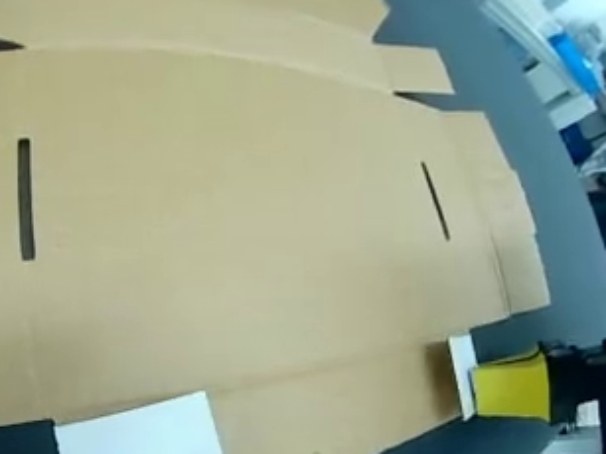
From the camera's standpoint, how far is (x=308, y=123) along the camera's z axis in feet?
0.631

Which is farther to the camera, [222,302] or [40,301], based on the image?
[222,302]

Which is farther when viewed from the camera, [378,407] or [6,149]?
[378,407]

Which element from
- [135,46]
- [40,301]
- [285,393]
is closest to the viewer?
[40,301]

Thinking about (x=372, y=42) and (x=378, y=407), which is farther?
(x=372, y=42)

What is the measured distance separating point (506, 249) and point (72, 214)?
24.2 cm

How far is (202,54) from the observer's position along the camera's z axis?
178 millimetres

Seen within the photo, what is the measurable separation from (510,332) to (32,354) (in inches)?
9.50

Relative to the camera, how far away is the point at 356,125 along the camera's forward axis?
212 mm

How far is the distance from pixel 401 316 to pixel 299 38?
15.9cm

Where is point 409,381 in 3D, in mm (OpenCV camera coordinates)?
(47, 60, 160)

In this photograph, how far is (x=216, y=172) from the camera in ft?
0.497

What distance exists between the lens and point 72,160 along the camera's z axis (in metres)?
0.123

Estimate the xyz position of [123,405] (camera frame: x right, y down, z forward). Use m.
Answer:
(-0.049, 0.049, 0.100)

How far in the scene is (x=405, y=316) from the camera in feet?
0.571

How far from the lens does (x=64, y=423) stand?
8.8cm

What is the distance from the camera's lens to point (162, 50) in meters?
0.167

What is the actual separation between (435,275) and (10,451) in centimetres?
18.9

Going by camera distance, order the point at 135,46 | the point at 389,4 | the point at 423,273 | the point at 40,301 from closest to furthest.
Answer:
the point at 40,301 < the point at 135,46 < the point at 423,273 < the point at 389,4

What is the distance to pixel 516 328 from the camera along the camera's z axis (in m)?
0.230

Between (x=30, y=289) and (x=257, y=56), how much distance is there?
0.153 metres

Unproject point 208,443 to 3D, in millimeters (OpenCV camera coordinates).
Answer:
(-26, 63, 107)

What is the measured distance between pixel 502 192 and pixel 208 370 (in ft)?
0.760
